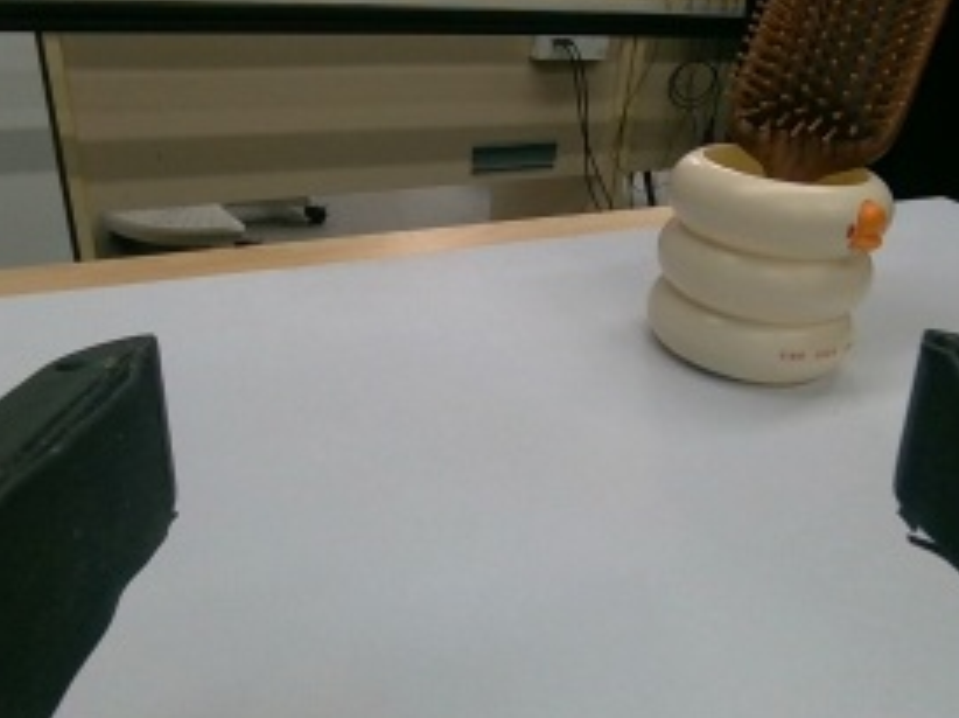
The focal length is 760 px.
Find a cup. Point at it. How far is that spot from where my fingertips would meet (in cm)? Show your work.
Where the fingertips would meet: pixel (517, 365), depth ≈ 11.4 cm
Cup: pixel (764, 267), depth ≈ 34.4 cm
Ahead = object depth − fingertip depth = 34.4 − 11.4 = 23.0 cm
Right of the fingertips ≈ 13.2 cm
Down from the fingertips ≈ -2.9 cm
Straight-line distance = √(ahead² + right² + down²) = √(23.0² + 13.2² + (-2.9)²) = 26.7 cm
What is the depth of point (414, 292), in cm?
44.7
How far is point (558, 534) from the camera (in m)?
0.268
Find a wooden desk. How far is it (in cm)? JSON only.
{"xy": [323, 106], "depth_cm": 147.7}
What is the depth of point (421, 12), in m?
1.164
